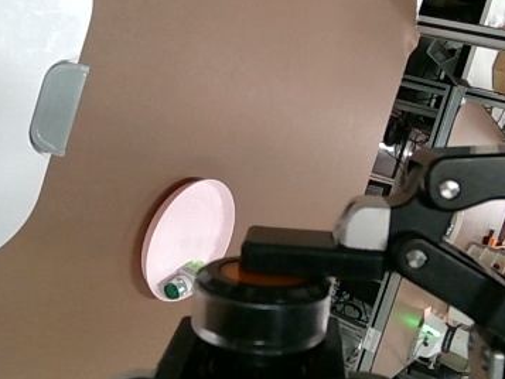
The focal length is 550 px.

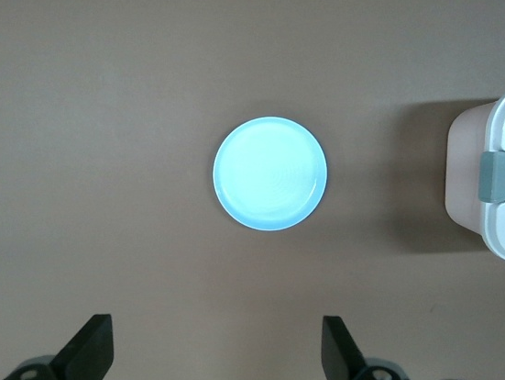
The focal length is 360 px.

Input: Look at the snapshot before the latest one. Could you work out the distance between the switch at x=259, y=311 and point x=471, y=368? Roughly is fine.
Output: 3 inches
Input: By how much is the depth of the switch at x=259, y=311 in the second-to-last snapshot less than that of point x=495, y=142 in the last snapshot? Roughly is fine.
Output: 13 inches
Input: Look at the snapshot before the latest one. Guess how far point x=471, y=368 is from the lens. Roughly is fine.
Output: 7 inches
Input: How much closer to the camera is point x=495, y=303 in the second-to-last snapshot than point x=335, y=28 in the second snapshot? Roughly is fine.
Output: 17 inches
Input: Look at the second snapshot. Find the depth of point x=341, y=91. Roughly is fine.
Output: 23 inches
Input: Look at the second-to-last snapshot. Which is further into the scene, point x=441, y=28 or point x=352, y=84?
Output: point x=441, y=28
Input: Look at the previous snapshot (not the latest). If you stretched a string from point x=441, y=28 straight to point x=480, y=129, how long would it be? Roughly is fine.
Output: 39 inches
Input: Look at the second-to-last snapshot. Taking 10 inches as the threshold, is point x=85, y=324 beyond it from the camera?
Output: yes
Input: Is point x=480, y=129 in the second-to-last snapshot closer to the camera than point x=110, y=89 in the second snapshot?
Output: no
